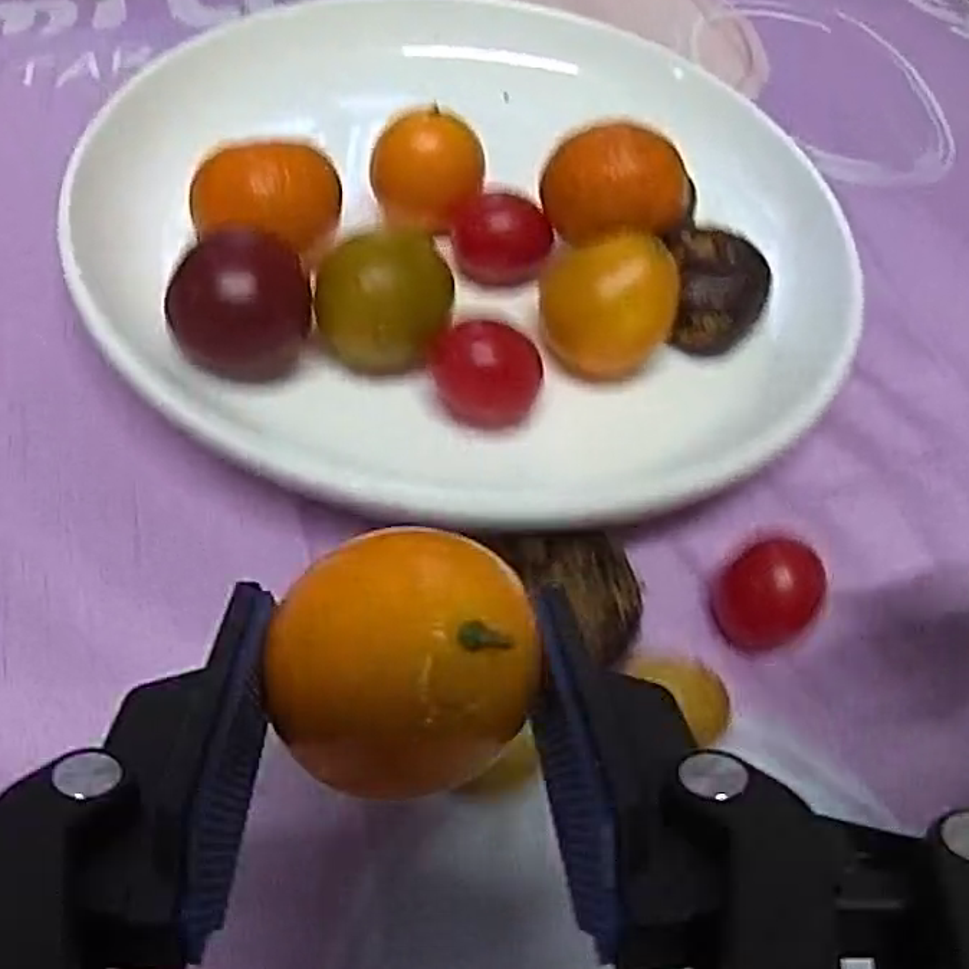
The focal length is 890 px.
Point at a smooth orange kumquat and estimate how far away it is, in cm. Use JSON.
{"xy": [400, 663], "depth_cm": 9.6}
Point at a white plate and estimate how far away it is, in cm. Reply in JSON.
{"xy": [818, 295], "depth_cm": 25.8}
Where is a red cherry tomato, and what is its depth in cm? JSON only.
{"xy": [768, 587], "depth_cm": 19.5}
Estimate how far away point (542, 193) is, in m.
0.254
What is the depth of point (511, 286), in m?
0.273
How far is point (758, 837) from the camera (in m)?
0.065
